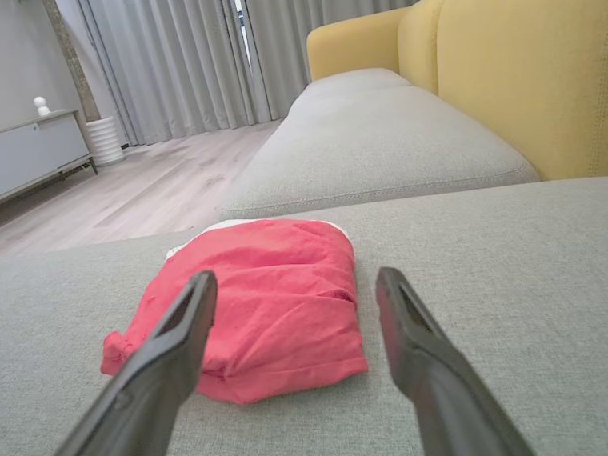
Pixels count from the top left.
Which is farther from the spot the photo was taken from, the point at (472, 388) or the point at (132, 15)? The point at (132, 15)
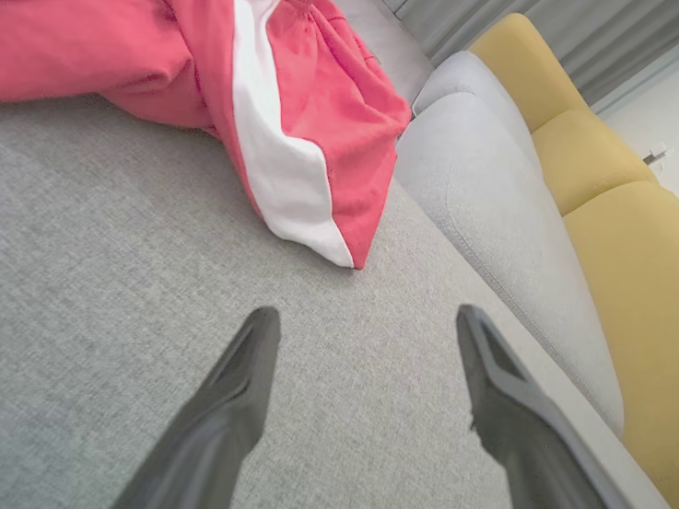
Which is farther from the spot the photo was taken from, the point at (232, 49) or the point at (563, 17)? The point at (563, 17)
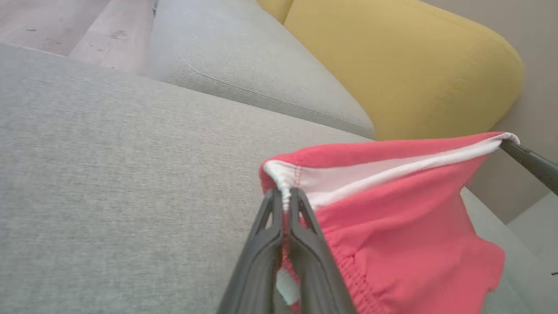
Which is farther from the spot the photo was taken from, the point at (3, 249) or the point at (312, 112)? The point at (312, 112)
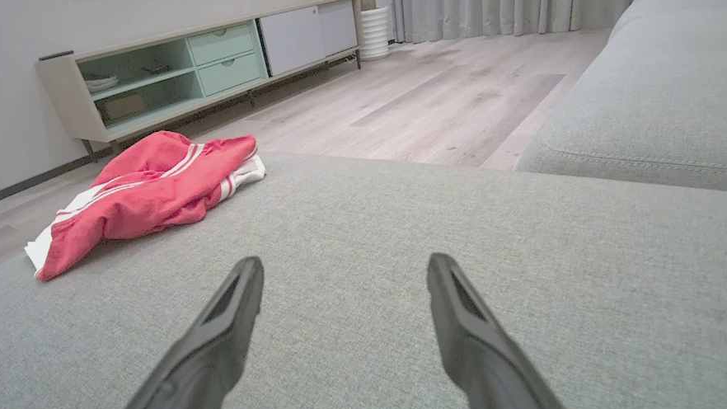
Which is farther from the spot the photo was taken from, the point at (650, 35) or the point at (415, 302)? The point at (650, 35)
